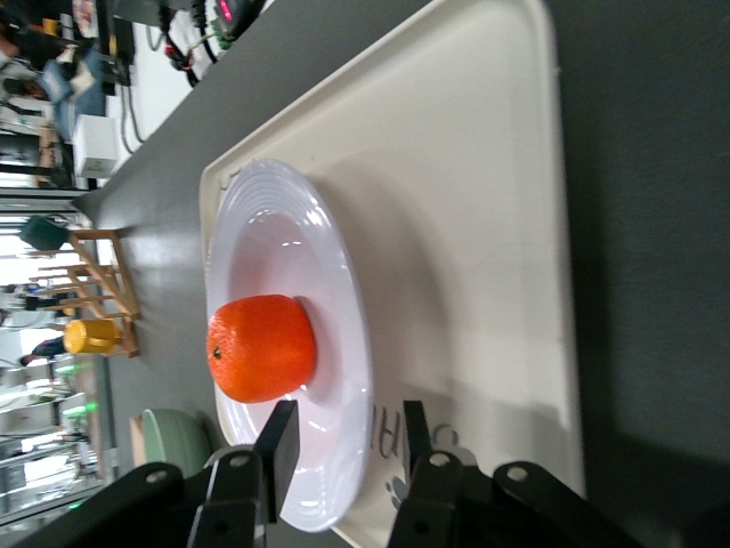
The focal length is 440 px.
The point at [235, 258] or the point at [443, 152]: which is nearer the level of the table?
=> point at [443, 152]
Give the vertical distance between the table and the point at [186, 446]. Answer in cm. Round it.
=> 2
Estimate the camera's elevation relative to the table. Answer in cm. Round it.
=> 15
